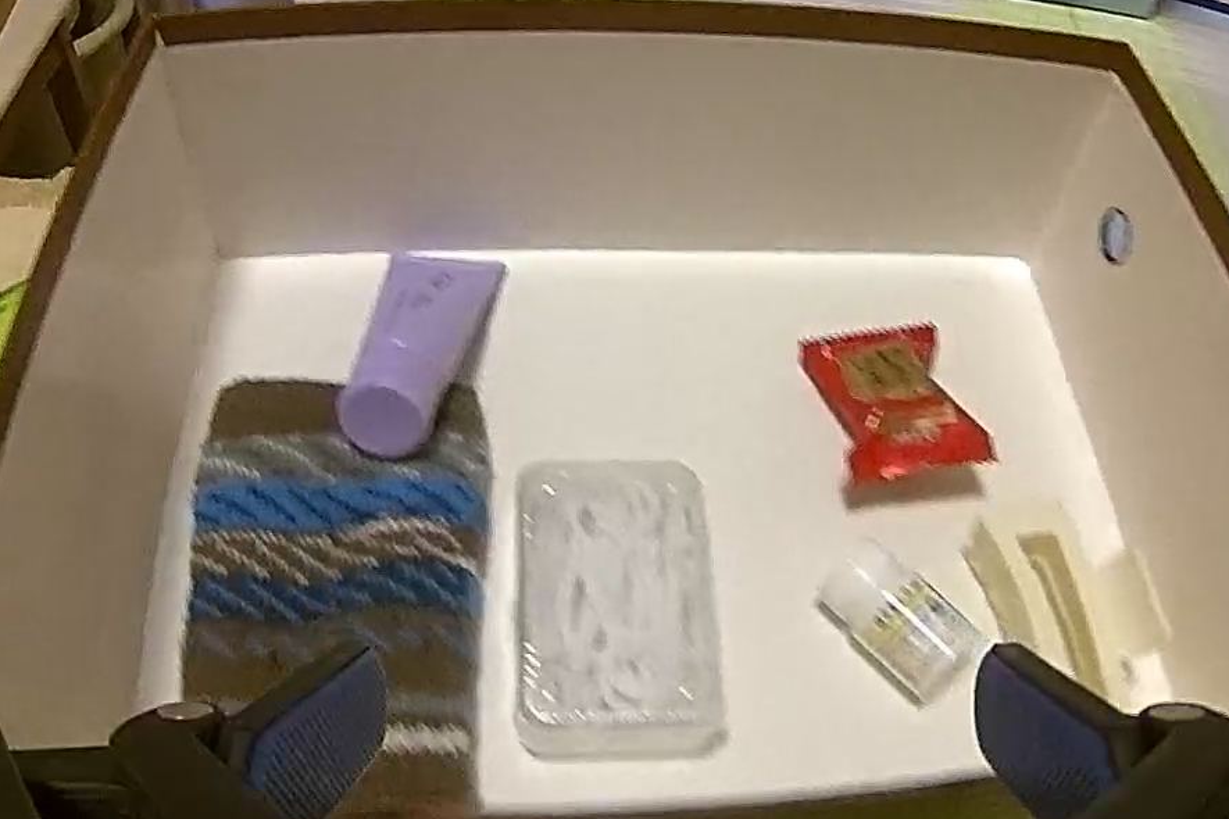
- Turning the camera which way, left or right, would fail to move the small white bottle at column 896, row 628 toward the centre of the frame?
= left
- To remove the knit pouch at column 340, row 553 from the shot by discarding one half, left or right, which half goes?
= left
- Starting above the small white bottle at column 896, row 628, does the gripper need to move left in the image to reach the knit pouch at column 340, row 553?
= yes
